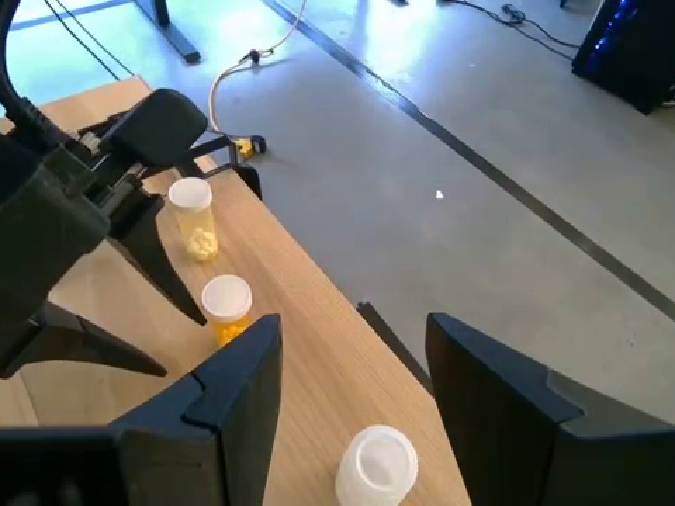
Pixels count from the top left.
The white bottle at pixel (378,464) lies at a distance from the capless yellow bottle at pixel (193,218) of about 0.18 m.
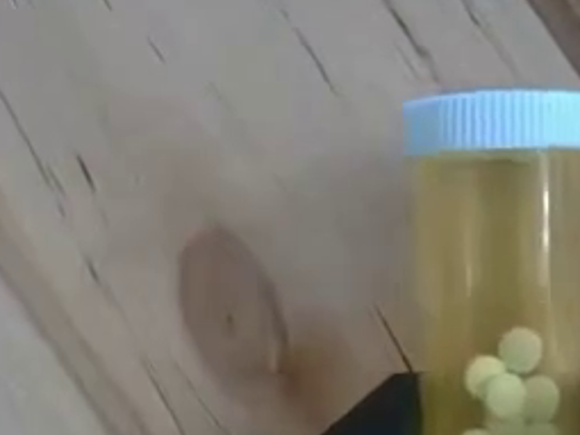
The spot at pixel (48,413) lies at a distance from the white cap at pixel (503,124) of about 0.09 m.
